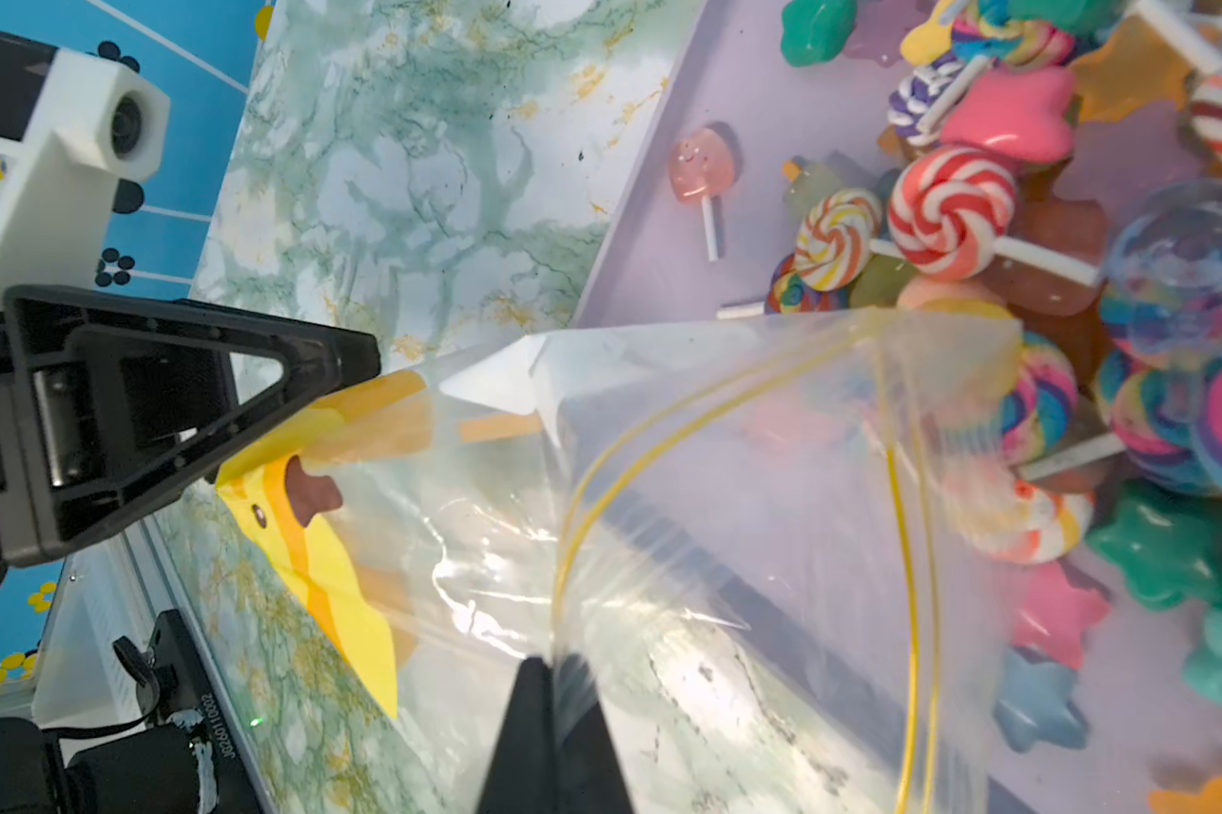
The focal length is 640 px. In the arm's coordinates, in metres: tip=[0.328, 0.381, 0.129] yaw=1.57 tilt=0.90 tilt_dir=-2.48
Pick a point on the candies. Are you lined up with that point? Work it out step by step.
Candies: pixel (1163, 218)
Where the gripper would land, going straight down: (783, 588)
Gap right in the image ≈ 0.084 m
Gap up in the image ≈ 0.072 m
Image right, in the arm's axes = (cos(yaw), sin(yaw)) = (cos(1.57), sin(1.57)) = (0.001, 1.000)
Image up, in the arm's axes = (-sin(yaw), cos(yaw)) = (-1.000, 0.001)
Move = gap right * image right + gap up * image up = 0.084 * (0.001, 1.000) + 0.072 * (-1.000, 0.001) = (-0.072, 0.084) m
New position = tip + move = (0.328, 0.381) + (-0.072, 0.084) = (0.256, 0.465) m
Length of the move = sqrt((-0.072)^2 + 0.084^2) = 0.111 m
Lined up (within 0.02 m)? 0.111 >= 0.02, so no
